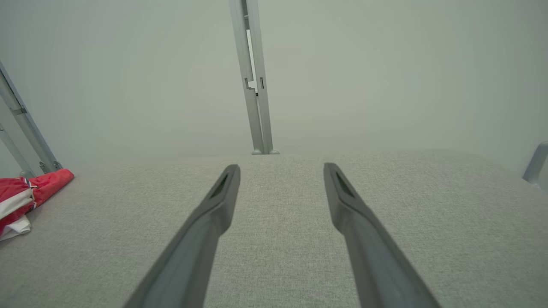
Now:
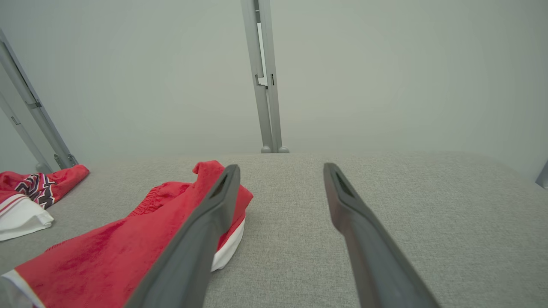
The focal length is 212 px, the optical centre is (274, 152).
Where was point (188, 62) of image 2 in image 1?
[177, 66]
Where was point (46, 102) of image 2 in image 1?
[31, 108]
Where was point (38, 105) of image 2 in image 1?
[23, 111]
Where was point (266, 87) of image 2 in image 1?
[256, 90]
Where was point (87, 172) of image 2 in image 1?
[72, 176]
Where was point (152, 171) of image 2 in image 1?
[139, 174]
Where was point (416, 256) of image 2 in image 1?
[405, 248]
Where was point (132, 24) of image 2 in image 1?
[121, 28]
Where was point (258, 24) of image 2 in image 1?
[247, 30]
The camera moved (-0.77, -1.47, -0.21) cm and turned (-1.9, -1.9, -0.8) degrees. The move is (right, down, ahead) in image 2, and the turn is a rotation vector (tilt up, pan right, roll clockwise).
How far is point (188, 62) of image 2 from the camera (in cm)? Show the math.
In image 1: (177, 66)
Lens distortion: small
Corrected for the turn = (177, 66) rotated by (1.9, 1.9, 0.8) degrees = (185, 58)
Disparity in y = 58 - 62 = -4 px, too small to triangulate
Estimated depth ≈ 70.5 cm
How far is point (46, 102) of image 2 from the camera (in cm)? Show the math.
In image 1: (31, 108)
Lens distortion: too large to triangulate
Estimated depth ≈ 88.2 cm
